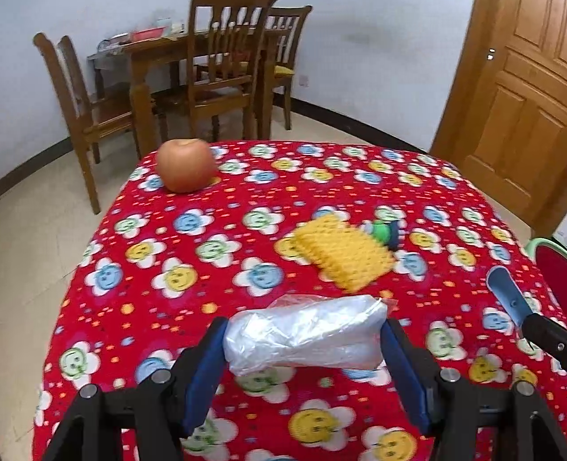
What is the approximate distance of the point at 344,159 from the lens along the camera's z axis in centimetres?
39.7

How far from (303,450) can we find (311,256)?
156mm

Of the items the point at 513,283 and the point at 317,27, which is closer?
the point at 513,283

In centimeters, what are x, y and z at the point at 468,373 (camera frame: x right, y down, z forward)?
(14.5, 11.1, 15.7)

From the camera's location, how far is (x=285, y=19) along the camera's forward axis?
4.759 feet

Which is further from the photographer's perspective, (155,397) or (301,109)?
(301,109)

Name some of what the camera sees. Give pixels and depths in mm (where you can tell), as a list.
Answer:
- wooden door (530, 81)
- yellow foam net (344, 252)
- apple (184, 171): 294 mm
- red smiley-flower tablecloth (206, 286): 217 mm
- crumpled clear plastic bag (304, 335)
- table (163, 48): 822 mm

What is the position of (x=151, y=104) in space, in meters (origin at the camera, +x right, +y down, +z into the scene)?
(-0.603, -0.574, 1.045)

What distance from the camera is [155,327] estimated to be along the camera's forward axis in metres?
0.185

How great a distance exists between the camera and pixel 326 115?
199.3 cm

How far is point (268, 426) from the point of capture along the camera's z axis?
137mm

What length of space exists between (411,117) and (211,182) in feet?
5.381

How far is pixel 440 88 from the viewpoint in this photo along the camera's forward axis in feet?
4.201

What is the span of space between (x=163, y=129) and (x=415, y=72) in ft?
4.977

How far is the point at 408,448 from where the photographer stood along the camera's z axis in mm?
120

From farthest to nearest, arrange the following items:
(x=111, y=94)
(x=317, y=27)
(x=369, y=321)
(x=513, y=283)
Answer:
(x=317, y=27) → (x=111, y=94) → (x=513, y=283) → (x=369, y=321)

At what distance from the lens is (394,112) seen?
1.597m

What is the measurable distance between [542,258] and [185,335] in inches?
22.52
